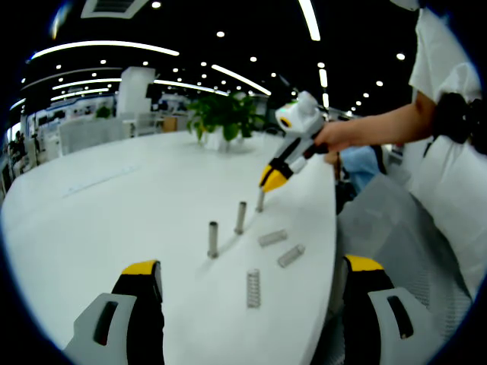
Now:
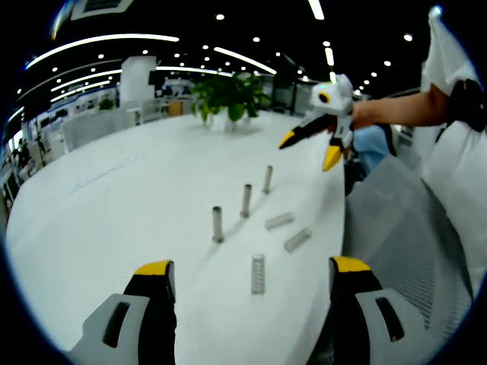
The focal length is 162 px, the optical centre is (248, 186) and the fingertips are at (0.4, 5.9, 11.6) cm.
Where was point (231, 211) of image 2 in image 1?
[226, 227]
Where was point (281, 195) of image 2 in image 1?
[274, 214]
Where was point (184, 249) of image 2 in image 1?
[179, 259]
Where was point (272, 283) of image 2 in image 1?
[267, 297]
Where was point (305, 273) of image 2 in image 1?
[299, 287]
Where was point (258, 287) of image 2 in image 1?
[254, 301]
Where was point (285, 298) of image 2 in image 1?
[280, 311]
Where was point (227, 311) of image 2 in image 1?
[223, 323]
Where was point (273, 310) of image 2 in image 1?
[269, 323]
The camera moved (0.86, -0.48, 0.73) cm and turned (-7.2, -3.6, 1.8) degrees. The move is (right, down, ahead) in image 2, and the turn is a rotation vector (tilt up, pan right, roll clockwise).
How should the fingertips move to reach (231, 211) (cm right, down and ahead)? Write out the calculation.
Same point in image 1: (226, 227)
Lens distortion: small
Without the rotation = (226, 227) rotated by (7.2, 3.6, -1.8) degrees = (238, 206)
Shift in x = 238 - 231 = 7 px, too small to triangulate
Depth: about 27.5 cm
Right of the camera: about -3.0 cm
Down from the camera: about 4.4 cm
From the fingertips = (right, down, depth) - fingertips = (-3.0, 4.4, 27.5) - (0.4, 5.9, 11.6) = (-3.4, -1.5, 15.9) cm
Between the fingers? no
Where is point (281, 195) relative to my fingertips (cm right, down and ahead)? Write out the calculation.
Same point in image 1: (274, 214)
Lens distortion: small
Without the rotation = (274, 214) rotated by (7.2, 3.6, -1.8) degrees = (285, 193)
Shift in x = 285 - 281 = 4 px, too small to triangulate
Depth: about 33.1 cm
Right of the camera: about 6.8 cm
Down from the camera: about 2.0 cm
From the fingertips = (right, down, depth) - fingertips = (6.8, 2.0, 33.1) - (0.4, 5.9, 11.6) = (6.4, -3.9, 21.5) cm
Between the fingers? no
